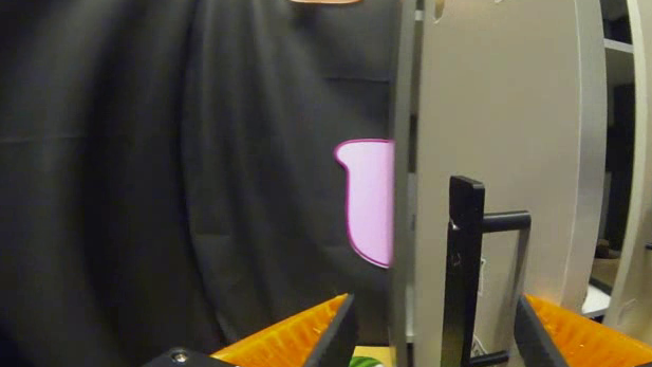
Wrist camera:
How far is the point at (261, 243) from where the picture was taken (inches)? 27.8 in
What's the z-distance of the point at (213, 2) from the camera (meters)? 0.601 m
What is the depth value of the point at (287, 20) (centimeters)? 61.2 cm
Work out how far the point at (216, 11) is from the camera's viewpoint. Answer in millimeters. 606 mm
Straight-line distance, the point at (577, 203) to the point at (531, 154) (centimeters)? 4.2 cm
